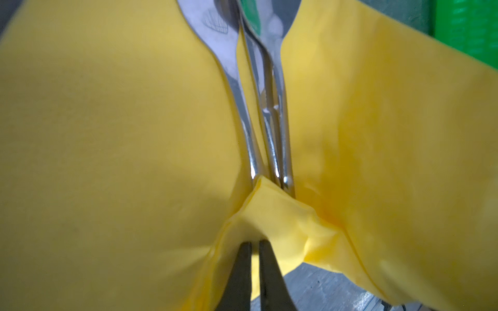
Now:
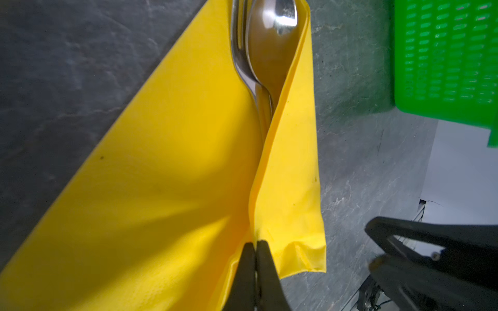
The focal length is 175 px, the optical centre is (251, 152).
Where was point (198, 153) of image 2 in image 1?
[136, 164]
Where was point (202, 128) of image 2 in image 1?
[137, 124]
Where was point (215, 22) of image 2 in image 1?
out of view
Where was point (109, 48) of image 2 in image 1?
out of view
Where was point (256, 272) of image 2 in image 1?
on the gripper
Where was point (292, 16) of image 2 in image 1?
out of view
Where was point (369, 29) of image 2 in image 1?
out of view
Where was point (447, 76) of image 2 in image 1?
out of view
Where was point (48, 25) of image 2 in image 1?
out of view
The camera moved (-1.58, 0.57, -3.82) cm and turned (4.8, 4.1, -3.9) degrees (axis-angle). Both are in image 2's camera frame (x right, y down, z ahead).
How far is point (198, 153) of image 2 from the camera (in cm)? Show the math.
Same point in image 1: (136, 164)
Lens distortion: small
Corrected for the turn = (136, 164) rotated by (-4.8, -4.1, 3.9) degrees = (115, 171)
Parallax in x = 115 - 198 = -83 px
Pixels from centre = 115 - 251 = -136 px
Depth = (focal length * move right - pixels from centre * move ahead) / parallax = (175 * (-1.58) - (-136) * (-3.82)) / (-83) = (-276.5 - 519.52) / (-83) = -796.02 / (-83) = 9.6 cm
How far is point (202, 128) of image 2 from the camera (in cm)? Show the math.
Same point in image 1: (137, 124)
Lens distortion: small
Corrected for the turn = (137, 124) rotated by (-4.8, -4.1, 3.9) degrees = (122, 129)
Parallax in x = 122 - 202 = -80 px
Pixels from centre = 122 - 251 = -129 px
Depth = (focal length * move right - pixels from centre * move ahead) / parallax = (175 * (-1.58) - (-129) * (-3.82)) / (-80) = (-276.5 - 492.78) / (-80) = -769.28 / (-80) = 9.6 cm
